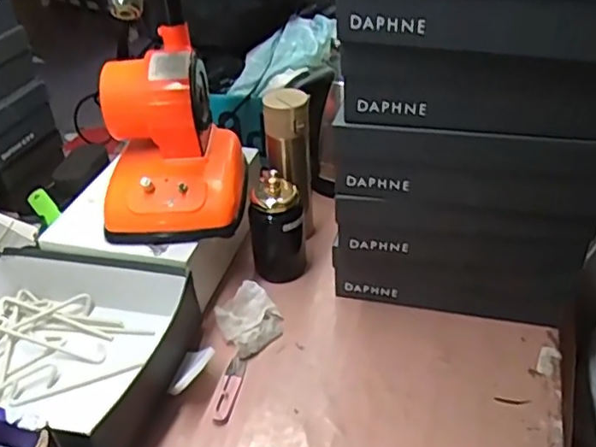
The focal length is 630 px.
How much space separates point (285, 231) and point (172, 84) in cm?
24.1

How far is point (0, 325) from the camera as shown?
0.848 m

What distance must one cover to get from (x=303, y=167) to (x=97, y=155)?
17.13 inches

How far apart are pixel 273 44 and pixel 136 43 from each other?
0.268 m

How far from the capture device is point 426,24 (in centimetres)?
57.4

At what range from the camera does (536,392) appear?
0.739 m

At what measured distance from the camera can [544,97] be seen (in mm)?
606

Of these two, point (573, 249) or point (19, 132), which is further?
point (19, 132)

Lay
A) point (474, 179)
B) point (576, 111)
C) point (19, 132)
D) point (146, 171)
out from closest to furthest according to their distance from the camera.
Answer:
point (576, 111) < point (474, 179) < point (146, 171) < point (19, 132)

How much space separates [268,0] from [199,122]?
0.402m

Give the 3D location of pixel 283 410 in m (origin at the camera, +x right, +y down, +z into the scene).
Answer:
(-0.017, 0.221, 0.736)

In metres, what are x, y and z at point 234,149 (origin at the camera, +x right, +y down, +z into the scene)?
(-0.093, -0.109, 0.917)

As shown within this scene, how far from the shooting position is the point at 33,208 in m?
1.046

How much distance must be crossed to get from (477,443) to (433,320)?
180mm

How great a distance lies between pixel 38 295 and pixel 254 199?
1.124 ft

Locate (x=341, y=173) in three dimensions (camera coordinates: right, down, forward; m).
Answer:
(0.051, -0.059, 0.737)

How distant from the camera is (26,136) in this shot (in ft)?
3.518

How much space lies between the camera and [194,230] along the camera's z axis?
31.72 inches

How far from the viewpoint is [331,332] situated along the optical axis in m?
0.828

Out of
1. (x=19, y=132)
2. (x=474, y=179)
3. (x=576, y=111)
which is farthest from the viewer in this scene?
(x=19, y=132)

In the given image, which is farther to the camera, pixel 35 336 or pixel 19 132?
pixel 19 132

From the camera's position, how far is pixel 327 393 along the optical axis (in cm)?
75.6
